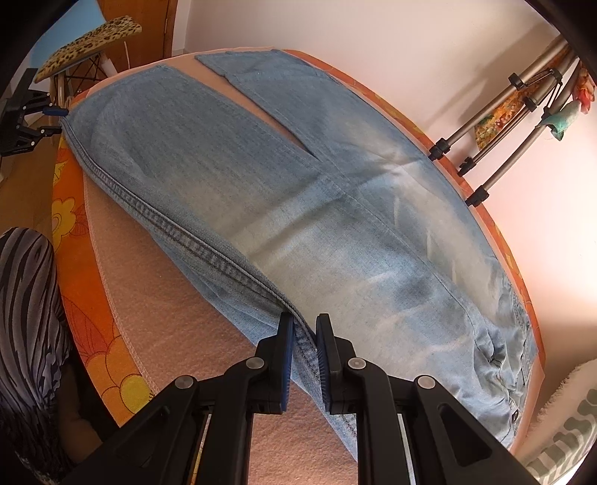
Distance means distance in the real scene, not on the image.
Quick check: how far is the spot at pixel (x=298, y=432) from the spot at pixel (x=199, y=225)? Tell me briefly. Close to 6.2 in.
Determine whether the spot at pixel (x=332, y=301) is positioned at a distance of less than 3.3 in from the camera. No
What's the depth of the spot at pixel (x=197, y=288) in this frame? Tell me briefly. 5.8 in.
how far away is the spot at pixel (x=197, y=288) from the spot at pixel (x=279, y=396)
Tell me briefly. Best guess: 4.3 in.
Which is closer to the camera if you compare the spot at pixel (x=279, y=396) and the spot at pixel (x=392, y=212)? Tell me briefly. Going with the spot at pixel (x=279, y=396).
